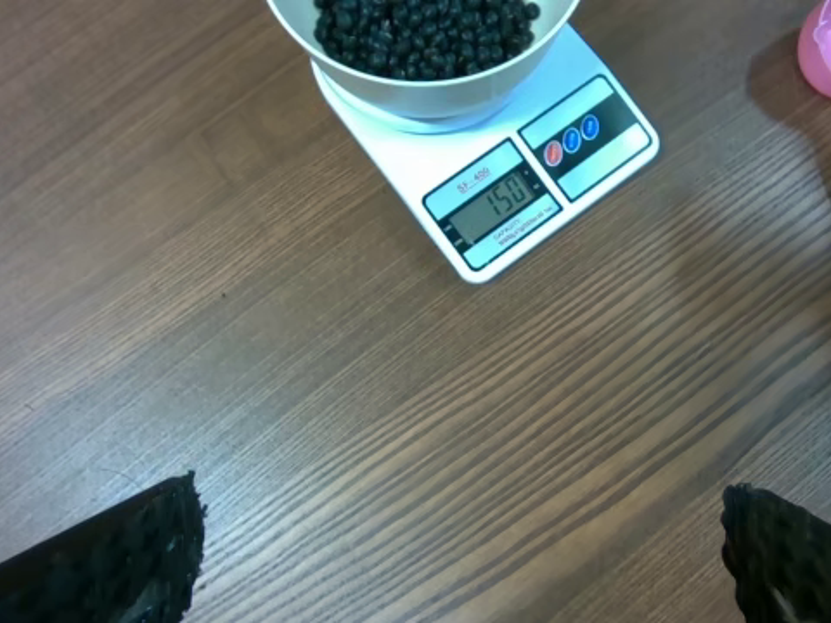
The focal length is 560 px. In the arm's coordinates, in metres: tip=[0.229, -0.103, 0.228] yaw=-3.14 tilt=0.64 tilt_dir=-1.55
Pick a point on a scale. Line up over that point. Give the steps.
Scale: pixel (496, 173)
Where the gripper would land: (480, 443)
Error right in the picture ≈ 0.007 m
Error up in the picture ≈ 0.158 m
Picture right, in the arm's axes = (cos(yaw), sin(yaw)) = (cos(-3.14), sin(-3.14)) = (-1.000, -0.002)
Picture up, in the arm's axes = (-sin(yaw), cos(yaw)) = (0.002, -1.000)
Move = error right * picture right + error up * picture up = 0.007 * (-1.000, -0.002) + 0.158 * (0.002, -1.000) = (-0.007, -0.158) m
New position = tip + move = (0.229, -0.103) + (-0.007, -0.158) = (0.222, -0.261) m
Distance to move = sqrt((-0.007)^2 + (-0.158)^2) = 0.158 m
Already lined up (within 0.02 m)? 0.158 >= 0.02, so no
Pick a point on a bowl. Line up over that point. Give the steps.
Bowl: pixel (471, 94)
Where the gripper would land: (480, 443)
Error right in the picture ≈ -0.006 m
Error up in the picture ≈ 0.172 m
Picture right, in the arm's axes = (cos(yaw), sin(yaw)) = (cos(-3.14), sin(-3.14)) = (-1.000, -0.002)
Picture up, in the arm's axes = (-sin(yaw), cos(yaw)) = (0.002, -1.000)
Move = error right * picture right + error up * picture up = -0.006 * (-1.000, -0.002) + 0.172 * (0.002, -1.000) = (0.006, -0.172) m
New position = tip + move = (0.229, -0.103) + (0.006, -0.172) = (0.235, -0.275) m
Distance to move = sqrt(0.006^2 + (-0.172)^2) = 0.172 m
Already lined up (within 0.02 m)? 0.172 >= 0.02, so no
